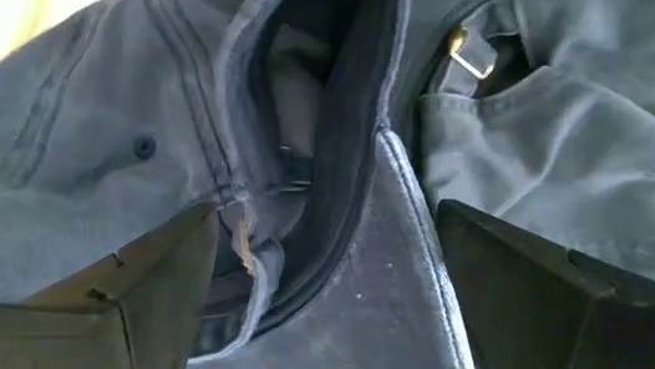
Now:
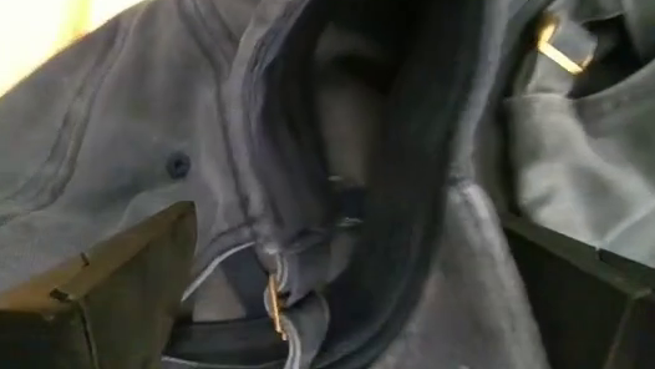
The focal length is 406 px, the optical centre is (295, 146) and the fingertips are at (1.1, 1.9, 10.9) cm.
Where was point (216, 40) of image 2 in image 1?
[180, 35]
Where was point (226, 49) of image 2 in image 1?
[189, 43]
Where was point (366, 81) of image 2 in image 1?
[310, 72]
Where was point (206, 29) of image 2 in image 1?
[171, 25]
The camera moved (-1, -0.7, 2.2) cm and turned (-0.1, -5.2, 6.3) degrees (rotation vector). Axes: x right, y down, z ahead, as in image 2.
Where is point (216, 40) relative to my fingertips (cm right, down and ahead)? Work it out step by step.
Match in image 1: (180, 35)
Lens distortion: small
Without the rotation = (180, 35) rotated by (0.1, 5.2, -6.3) degrees = (208, 48)
Parallax in x = 208 − 216 = -8 px, too small to triangulate
Estimated depth ≈ 14.4 cm
Right of the camera = (x − centre x) × depth ÷ focal length = (216 − 295) × 14.4 ÷ 406 = -2.8 cm
Down from the camera = (y − centre y) × depth ÷ focal length = (40 − 146) × 14.4 ÷ 406 = -3.8 cm
Offset = (right, down, depth) − fingertips = (-2.8, -3.8, 14.4) − (1.1, 1.9, 10.9) = (-3.9, -5.7, 3.5) cm
Between the fingers? no
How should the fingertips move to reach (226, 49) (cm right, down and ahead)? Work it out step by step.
Match in image 1: (189, 43)
Lens distortion: small
Without the rotation = (189, 43) rotated by (0.1, 5.2, -6.3) degrees = (217, 54)
Parallax in x = 217 − 226 = -9 px, too small to triangulate
Estimated depth ≈ 14.3 cm
Right of the camera = (x − centre x) × depth ÷ focal length = (226 − 295) × 14.3 ÷ 406 = -2.4 cm
Down from the camera = (y − centre y) × depth ÷ focal length = (49 − 146) × 14.3 ÷ 406 = -3.4 cm
Offset = (right, down, depth) − fingertips = (-2.4, -3.4, 14.3) − (1.1, 1.9, 10.9) = (-3.5, -5.3, 3.4) cm
Between the fingers? no
